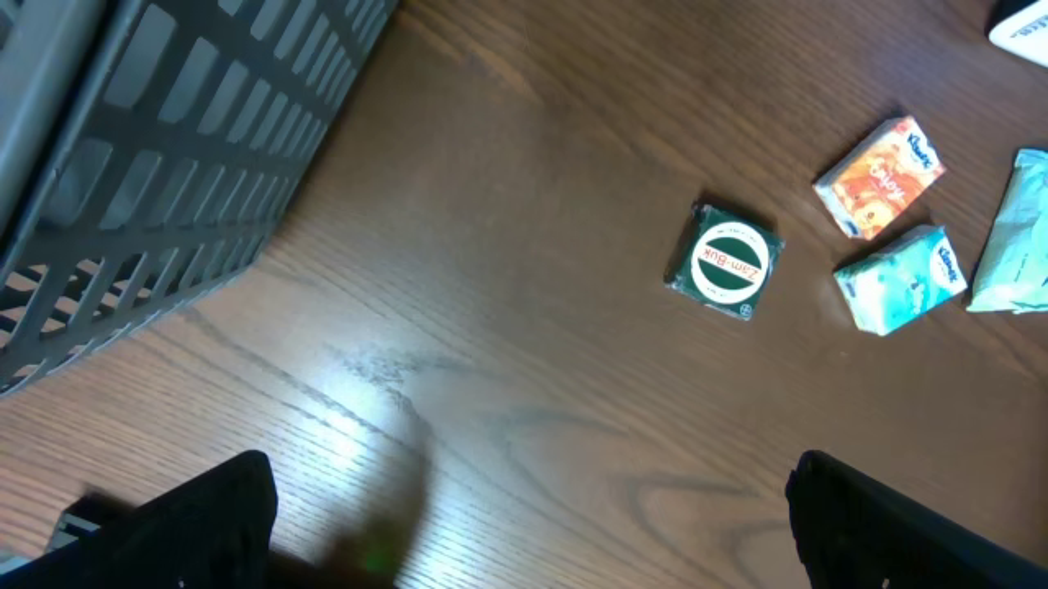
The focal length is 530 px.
Relative to the round label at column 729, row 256, which way is the packet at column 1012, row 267 in the photo: right or left? Right
Is the round label narrow enough to fit in a gripper that opens to 40 mm? (Y/N) N
If the gripper picked up the grey basket at column 213, row 87, would it bring it closer to the camera or farther from the camera to place it at the packet? Farther
